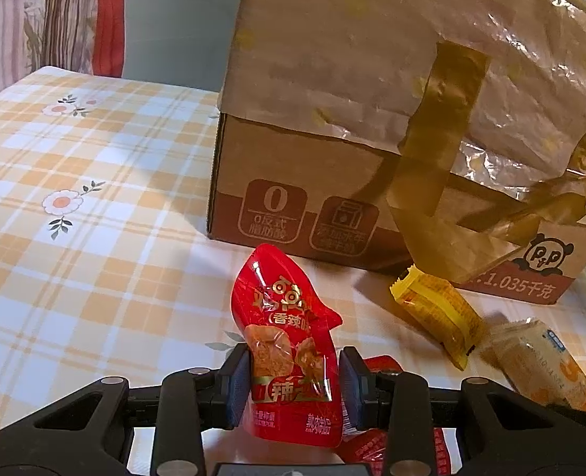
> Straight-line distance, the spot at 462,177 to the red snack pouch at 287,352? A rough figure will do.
139 millimeters
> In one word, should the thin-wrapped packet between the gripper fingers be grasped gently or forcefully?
Gently
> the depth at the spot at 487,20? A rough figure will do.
153 millimeters
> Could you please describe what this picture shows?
Dark gripper fingers are positioned around a shiny red packet on a table with a pale checked covering, with other small wrapped packets and a taped brown cardboard box nearby.
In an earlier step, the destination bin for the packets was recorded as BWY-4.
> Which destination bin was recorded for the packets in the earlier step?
Bin BWY-4
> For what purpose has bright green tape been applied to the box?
The tape is brown, not green.
